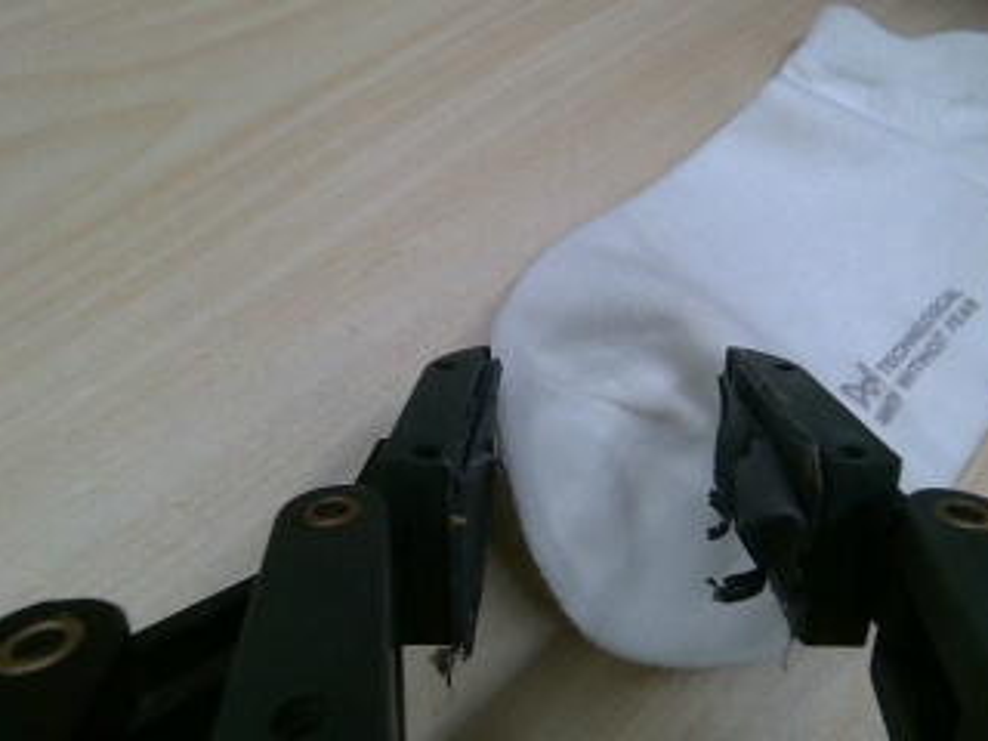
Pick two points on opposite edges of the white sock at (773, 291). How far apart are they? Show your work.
Actual span ≈ 8.2 cm
Endpoints: (664, 177), (955, 480)
Span in the image = √((955 − 664)² + (480 − 177)²) = 420 px
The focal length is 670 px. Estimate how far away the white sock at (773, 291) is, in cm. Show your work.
Depth = focal length × actual span / span in the image = 670 × 8.2 / 420 = 13.1 cm
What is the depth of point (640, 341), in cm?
10.7
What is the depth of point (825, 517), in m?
0.071
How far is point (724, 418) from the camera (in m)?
0.095
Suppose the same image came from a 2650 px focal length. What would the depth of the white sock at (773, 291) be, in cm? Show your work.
Depth = focal length × actual span / span in the image = 2650 × 8.2 / 420 = 51.7 cm
